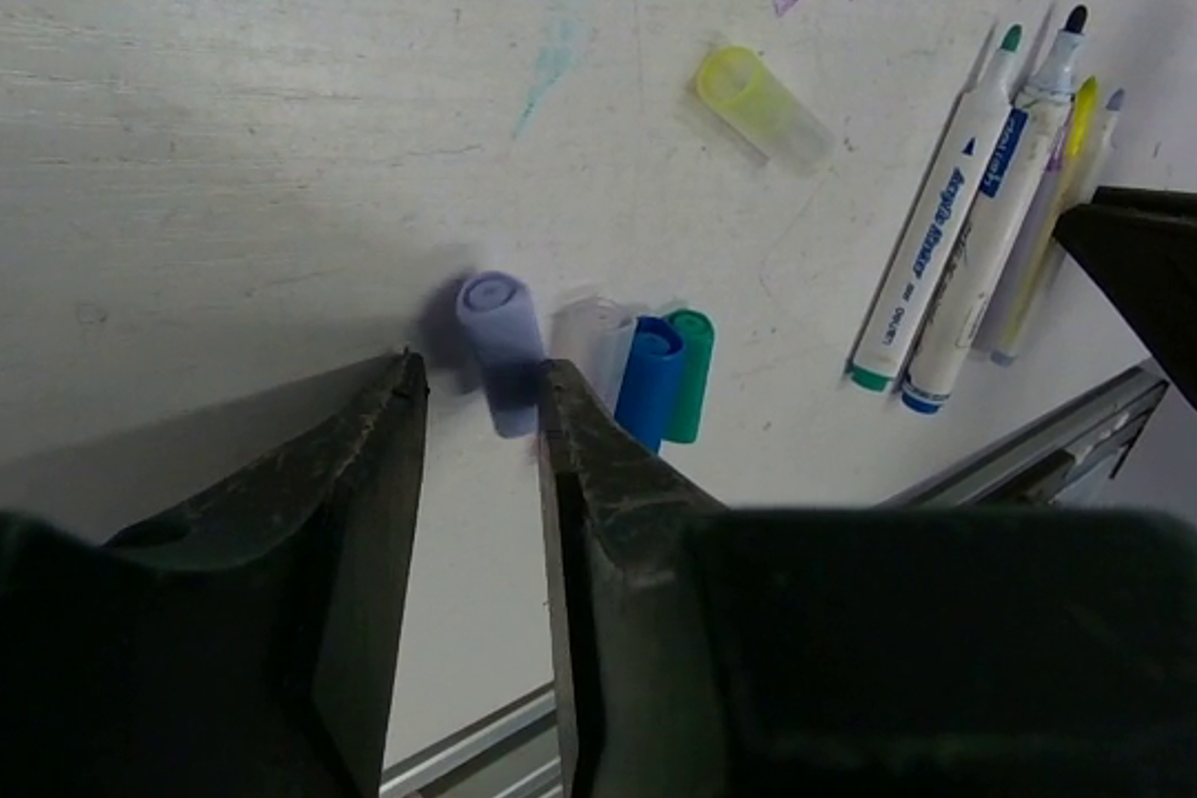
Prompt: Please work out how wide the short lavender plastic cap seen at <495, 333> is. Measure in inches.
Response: About 0.5 inches.

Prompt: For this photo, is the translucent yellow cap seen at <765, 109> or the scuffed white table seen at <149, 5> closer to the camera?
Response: The scuffed white table.

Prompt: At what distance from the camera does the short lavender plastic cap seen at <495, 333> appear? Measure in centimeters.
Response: About 14.8 centimeters.

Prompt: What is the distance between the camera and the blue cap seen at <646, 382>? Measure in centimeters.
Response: About 17.9 centimeters.

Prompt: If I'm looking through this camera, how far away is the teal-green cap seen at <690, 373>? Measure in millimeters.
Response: About 193 millimeters.

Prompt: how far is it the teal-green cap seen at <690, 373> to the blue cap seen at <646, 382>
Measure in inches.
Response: About 0.7 inches.

